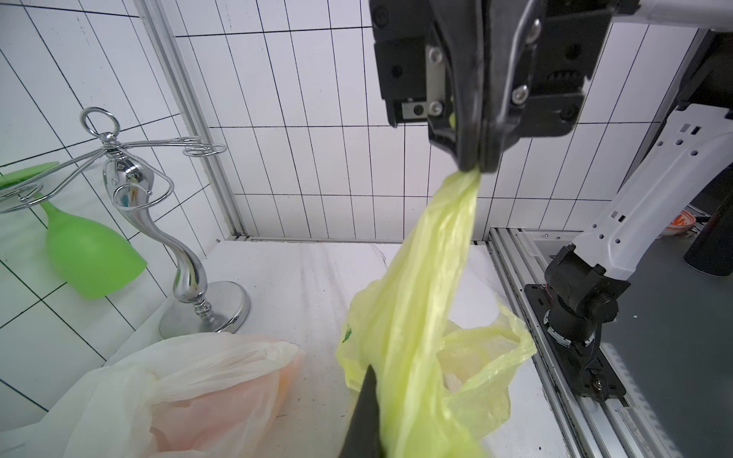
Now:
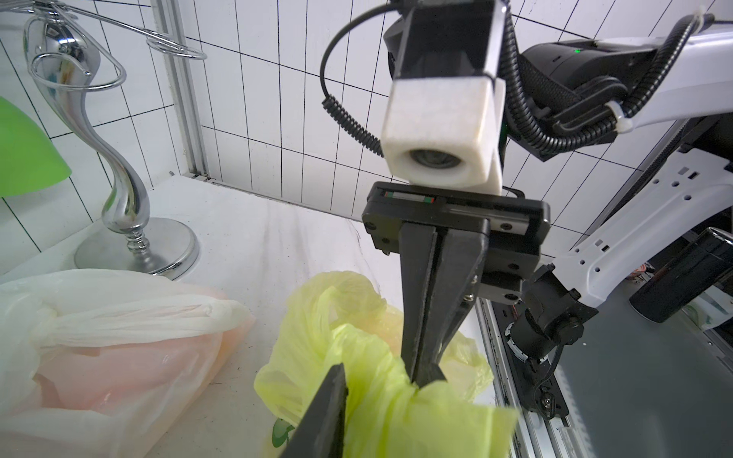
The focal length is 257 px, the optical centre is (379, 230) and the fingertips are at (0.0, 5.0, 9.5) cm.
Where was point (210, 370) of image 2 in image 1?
[274, 404]
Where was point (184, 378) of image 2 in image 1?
[255, 414]
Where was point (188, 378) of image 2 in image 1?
[258, 414]
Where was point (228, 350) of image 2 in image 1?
[287, 385]
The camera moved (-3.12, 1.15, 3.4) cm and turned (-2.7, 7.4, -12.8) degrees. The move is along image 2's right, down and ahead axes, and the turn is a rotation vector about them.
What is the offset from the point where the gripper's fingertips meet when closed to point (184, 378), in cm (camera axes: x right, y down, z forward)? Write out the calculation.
Same point in image 1: (255, 414)
Lens distortion: small
Without the rotation = (255, 414) rotated by (2.7, -7.4, 12.8) degrees = (176, 374)
Disparity in x = 176 - 184 = -8 px, too small to triangulate
Depth by eye ≈ 24.4 cm
Right of the camera ≈ -18.7 cm
Down from the camera ≈ 13.2 cm
Offset = (right, down, depth) - fingertips = (-18.7, 13.2, 24.4) - (0.0, 5.0, 9.5) = (-18.7, 8.2, 14.9) cm
Between the fingers? no
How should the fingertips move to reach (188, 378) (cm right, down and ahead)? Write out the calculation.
Same point in image 1: (258, 414)
Lens distortion: small
Without the rotation = (258, 414) rotated by (2.7, -7.4, 12.8) degrees = (180, 374)
Disparity in x = 180 - 188 = -8 px, too small to triangulate
Depth by eye ≈ 24.5 cm
Right of the camera ≈ -18.4 cm
Down from the camera ≈ 13.3 cm
Offset = (right, down, depth) - fingertips = (-18.4, 13.3, 24.5) - (0.0, 5.0, 9.5) = (-18.4, 8.3, 15.0) cm
Between the fingers? no
